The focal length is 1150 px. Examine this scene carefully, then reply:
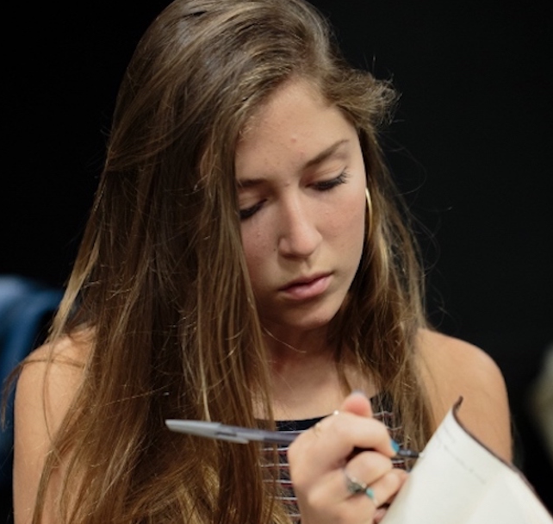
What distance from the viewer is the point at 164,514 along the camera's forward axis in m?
1.26

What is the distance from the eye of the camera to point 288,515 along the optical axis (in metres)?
1.31

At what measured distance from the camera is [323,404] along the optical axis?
1394mm

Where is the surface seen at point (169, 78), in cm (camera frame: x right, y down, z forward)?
(-11, -19, 123)

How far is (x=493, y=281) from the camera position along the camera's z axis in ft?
9.05

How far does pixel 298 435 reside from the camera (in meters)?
1.02

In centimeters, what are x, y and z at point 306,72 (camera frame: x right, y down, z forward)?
(3, -21, 126)

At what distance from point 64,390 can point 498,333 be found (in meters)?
1.67

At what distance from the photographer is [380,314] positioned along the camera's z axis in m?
1.43

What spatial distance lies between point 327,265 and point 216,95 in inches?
8.6

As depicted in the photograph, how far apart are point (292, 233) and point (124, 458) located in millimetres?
307

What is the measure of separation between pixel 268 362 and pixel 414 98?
1.34 metres

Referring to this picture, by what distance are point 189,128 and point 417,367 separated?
46 centimetres

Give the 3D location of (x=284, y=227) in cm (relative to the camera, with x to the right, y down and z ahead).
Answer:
(1, -4, 122)

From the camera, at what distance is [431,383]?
147 cm

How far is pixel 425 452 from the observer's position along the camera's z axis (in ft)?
3.24

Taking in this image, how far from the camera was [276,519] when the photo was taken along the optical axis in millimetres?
1292

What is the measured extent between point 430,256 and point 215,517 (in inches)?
59.9
